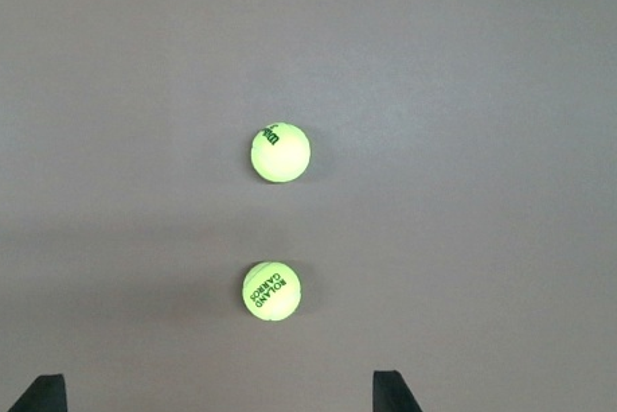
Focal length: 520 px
What's the left-right and up-down distance between where the gripper is pointing and the yellow-green tennis ball at (280, 146)? Tell me briefly.
Shift it 43mm to the right and 62mm up.
What is the forward (approach-axis) distance from the jaw tips to the yellow-green tennis ball at (280, 146)? Tell me briefly.
The yellow-green tennis ball at (280, 146): 416mm.
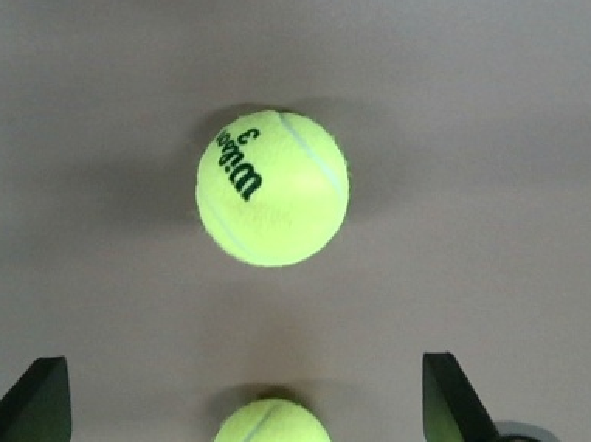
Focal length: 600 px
What's the left-right and up-down distance between where the gripper is pointing and the yellow-green tennis ball at (273, 171)? Tell me briefly.
Shift it 7mm to the right and 41mm up.
What is the forward (approach-axis) distance from the jaw tips to the yellow-green tennis ball at (273, 171)? Tell me briefly.
The yellow-green tennis ball at (273, 171): 80mm.
